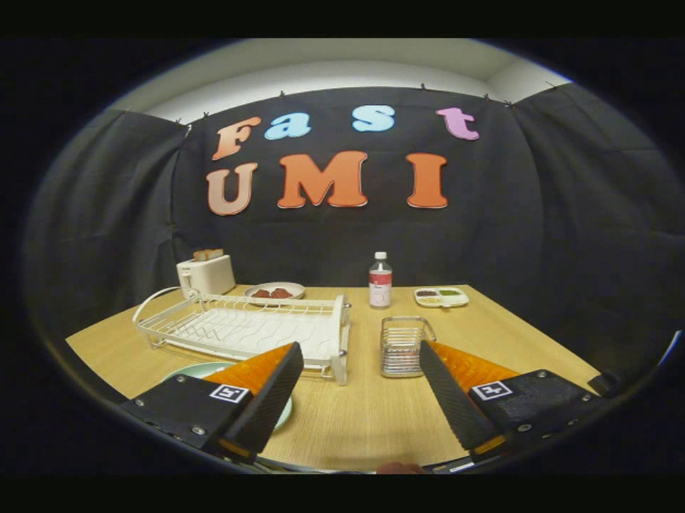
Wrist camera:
point column 406, row 247 depth from viewpoint - 81.2 cm.
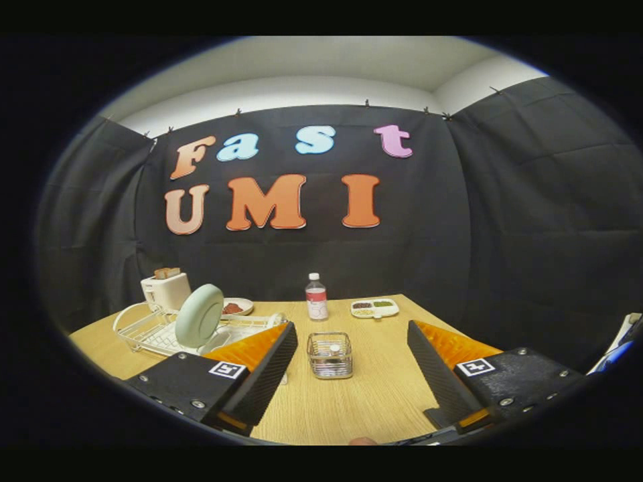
point column 388, row 366 depth from viewpoint - 36.8 cm.
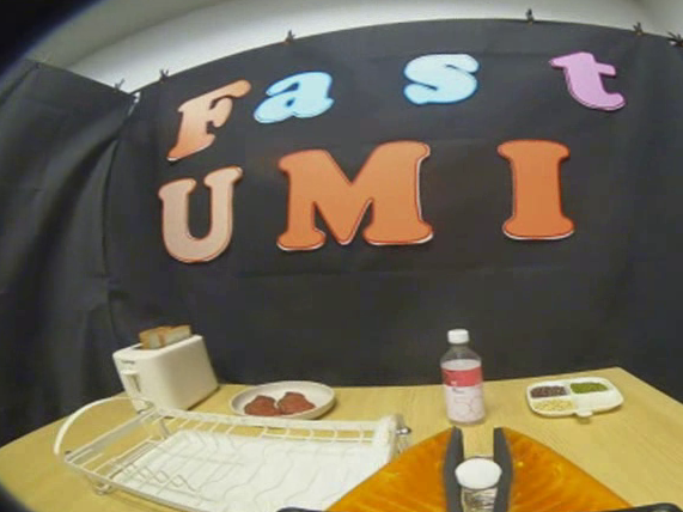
point column 569, row 52 depth from viewpoint - 73.8 cm.
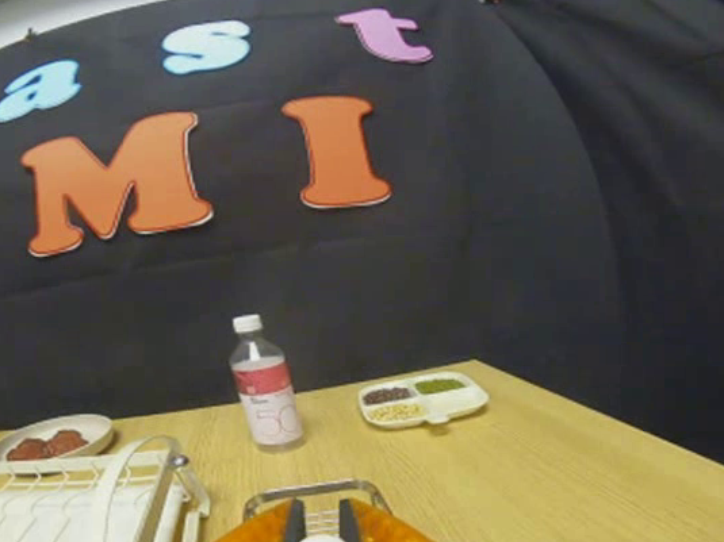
point column 260, row 218 depth from viewpoint - 69.6 cm.
